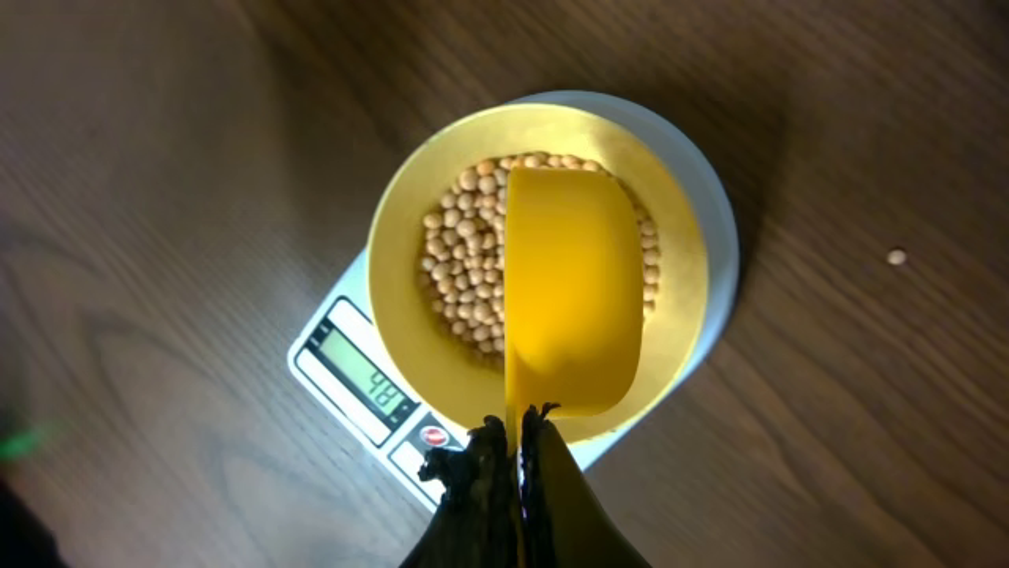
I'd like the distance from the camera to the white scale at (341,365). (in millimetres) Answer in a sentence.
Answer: In camera coordinates, the white scale at (341,365) has a depth of 270 mm.
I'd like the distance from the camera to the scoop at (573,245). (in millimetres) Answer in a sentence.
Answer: In camera coordinates, the scoop at (573,245) has a depth of 111 mm.
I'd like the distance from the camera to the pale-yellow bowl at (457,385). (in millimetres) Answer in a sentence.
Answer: In camera coordinates, the pale-yellow bowl at (457,385) has a depth of 202 mm.
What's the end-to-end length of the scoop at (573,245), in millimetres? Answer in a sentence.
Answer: The estimate for the length of the scoop at (573,245) is 57 mm.
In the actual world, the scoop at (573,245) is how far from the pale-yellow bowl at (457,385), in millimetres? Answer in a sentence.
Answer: A straight line from the scoop at (573,245) to the pale-yellow bowl at (457,385) would be 108 mm long.
